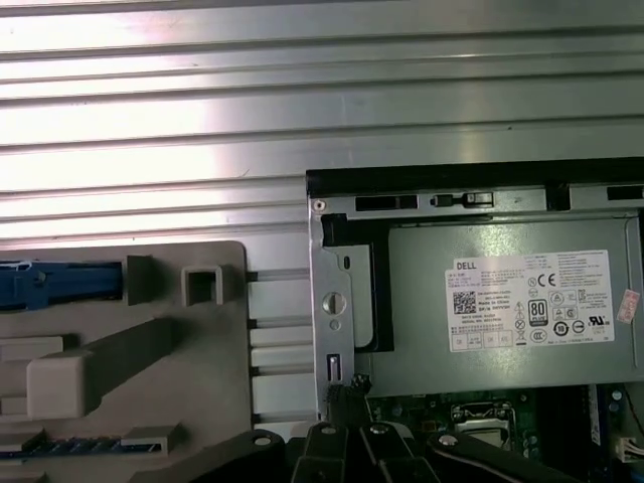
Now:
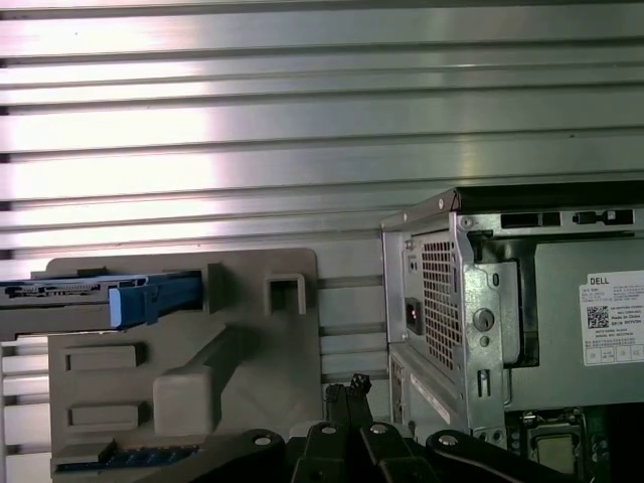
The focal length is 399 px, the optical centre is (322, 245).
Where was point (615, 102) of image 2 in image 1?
[551, 93]
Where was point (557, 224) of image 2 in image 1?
[414, 207]
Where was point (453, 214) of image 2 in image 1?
[308, 198]
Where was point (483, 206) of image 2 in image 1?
[333, 189]
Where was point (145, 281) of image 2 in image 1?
[28, 266]
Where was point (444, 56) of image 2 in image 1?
[376, 49]
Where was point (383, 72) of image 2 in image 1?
[315, 66]
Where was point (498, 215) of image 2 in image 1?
[353, 198]
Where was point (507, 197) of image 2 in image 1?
[360, 180]
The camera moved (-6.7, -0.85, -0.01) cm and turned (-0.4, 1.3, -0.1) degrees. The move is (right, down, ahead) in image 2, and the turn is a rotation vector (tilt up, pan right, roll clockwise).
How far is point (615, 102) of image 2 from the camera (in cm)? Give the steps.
In image 1: (551, 93)
Lens distortion: small
Corrected for the turn = (551, 93) rotated by (0.4, -1.3, 0.1) degrees = (540, 92)
Parallax in x = 540 - 615 = -75 px
Pixels from centre = 540 - 322 = 218 px
Depth = (focal length × move right - pixels from centre × move ahead) / parallax = (399 × (-6.7) - 218 × (-0.01)) / (-75) = (-2673.3 - (-2.18)) / (-75) = -2671.12 / (-75) = 35.6 cm
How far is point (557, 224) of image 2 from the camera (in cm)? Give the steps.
In image 1: (414, 207)
Lens distortion: small
Corrected for the turn = (414, 207) rotated by (0.4, -1.3, 0.1) degrees = (405, 205)
Parallax in x = 405 - 557 = -152 px
Pixels from centre = 405 - 322 = 83 px
Depth = (focal length × move right - pixels from centre × move ahead) / parallax = (399 × (-6.7) - 83 × (-0.01)) / (-152) = (-2673.3 - (-0.83)) / (-152) = -2672.47 / (-152) = 17.6 cm
